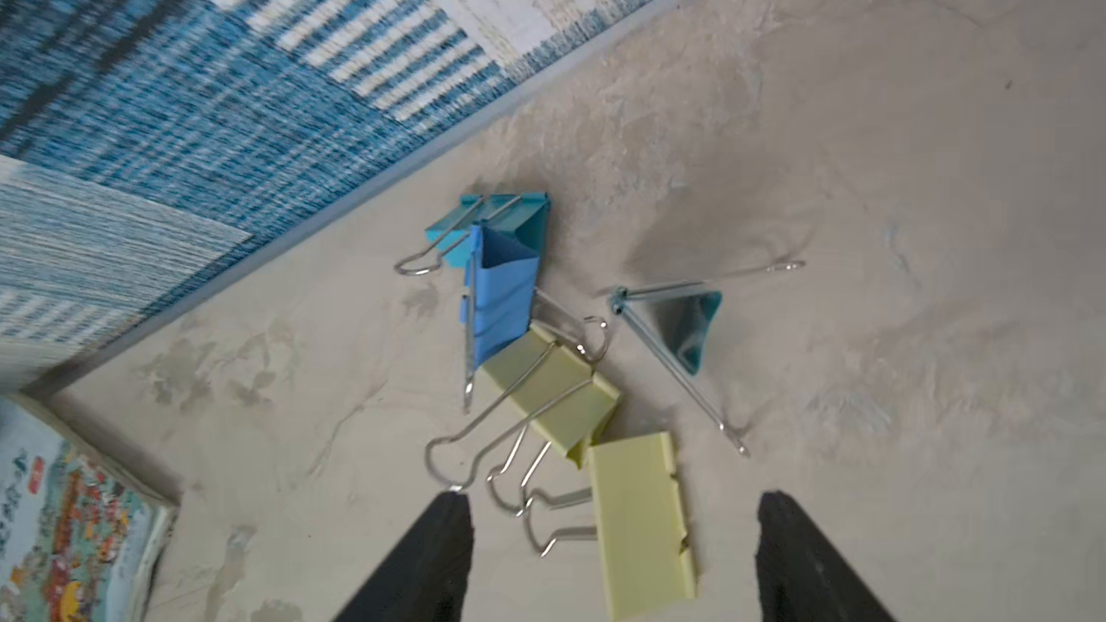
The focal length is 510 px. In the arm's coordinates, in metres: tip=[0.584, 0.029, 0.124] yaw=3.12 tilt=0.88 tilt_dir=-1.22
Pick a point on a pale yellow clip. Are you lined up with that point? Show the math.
Pale yellow clip: at (643, 525)
Going straight down, the gripper lands at: (733, 480)
Gap right in the picture ≈ -0.029 m
Gap up in the picture ≈ -0.014 m
Picture right, in the arm's axes = (cos(yaw), sin(yaw)) = (cos(3.12), sin(3.12)) = (-1.000, 0.022)
Picture up, in the arm's axes = (-sin(yaw), cos(yaw)) = (-0.022, -1.000)
Move = gap right × picture right + gap up × picture up = -0.029 × (-1.000, 0.022) + (-0.014) × (-0.022, -1.000) = (0.029, 0.013) m
Goal = tip + move = (0.584, 0.029) + (0.029, 0.013) = (0.613, 0.042) m
Length of the move = √(0.029² + 0.013²) = 0.032 m
Lined up (within 0.02 m)? 0.032 ≥ 0.02, so no
